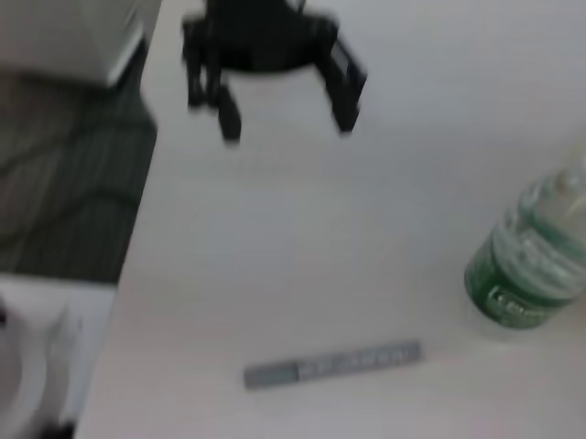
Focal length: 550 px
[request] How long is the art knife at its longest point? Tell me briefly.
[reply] That's around 11.5 centimetres.
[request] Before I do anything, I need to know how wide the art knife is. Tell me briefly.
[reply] I'd estimate 1.4 centimetres.
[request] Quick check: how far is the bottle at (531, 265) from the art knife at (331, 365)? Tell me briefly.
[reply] I'd say 13.6 centimetres.
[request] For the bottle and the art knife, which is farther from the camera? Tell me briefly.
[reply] The art knife is the more distant one.
